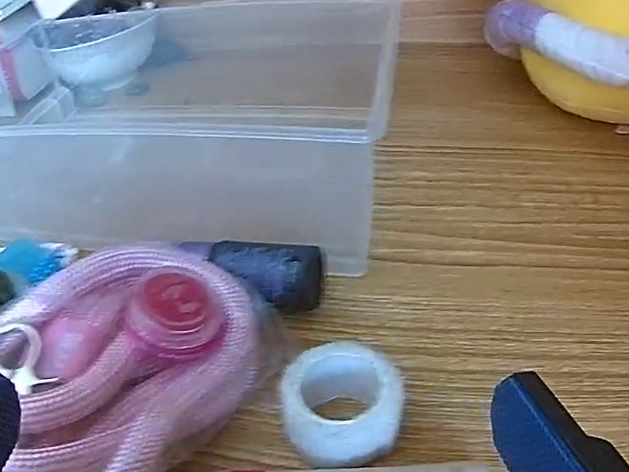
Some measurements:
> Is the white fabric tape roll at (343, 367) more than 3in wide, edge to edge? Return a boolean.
false
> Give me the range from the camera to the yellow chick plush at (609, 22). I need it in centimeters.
23.7
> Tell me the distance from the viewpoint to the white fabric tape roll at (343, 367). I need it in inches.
7.1
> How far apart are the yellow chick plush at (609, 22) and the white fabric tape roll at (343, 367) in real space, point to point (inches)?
8.7
